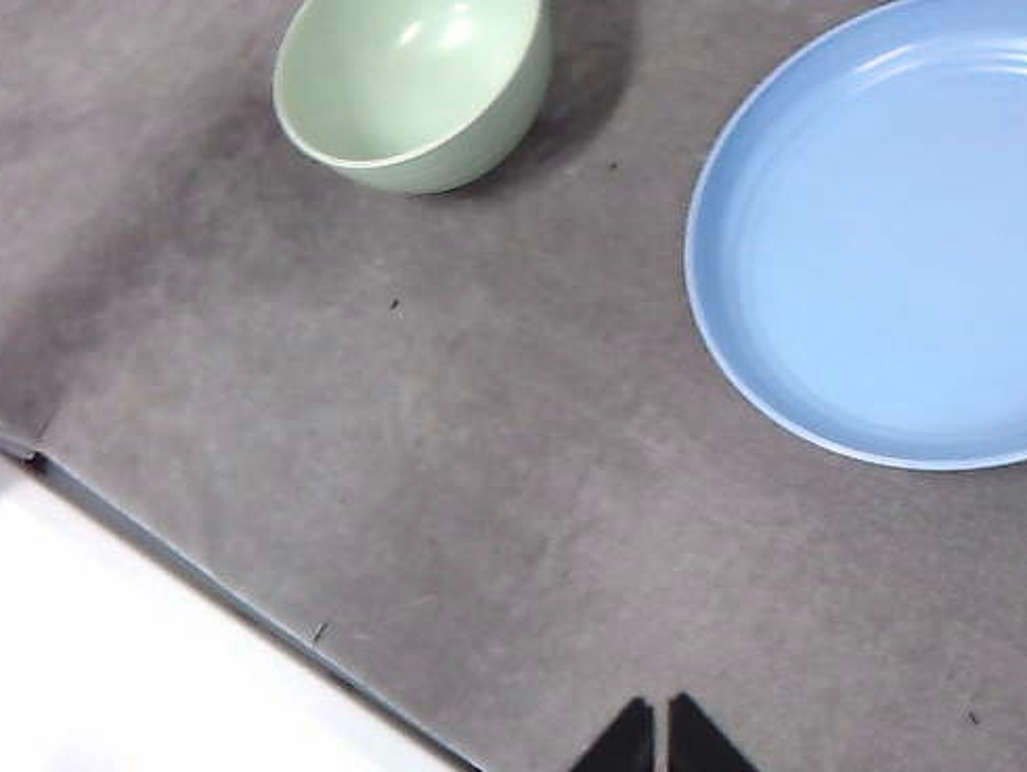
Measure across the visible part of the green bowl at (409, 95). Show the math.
Real size ~ 12.9 cm
Edges: (273, 96), (541, 96)
Size in pixels = 541 - 273 = 268 px
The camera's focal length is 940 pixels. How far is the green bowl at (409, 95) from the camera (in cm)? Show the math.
Distance = focal length * real size / size in pixels = 940 * 12.9 / 268 = 45.2 cm
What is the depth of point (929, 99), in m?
0.388
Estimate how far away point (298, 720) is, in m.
0.398
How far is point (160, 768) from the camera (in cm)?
41.3
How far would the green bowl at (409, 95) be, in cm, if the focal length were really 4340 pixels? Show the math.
Distance = focal length * real size / size in pixels = 4340 * 12.9 / 268 = 208.9 cm
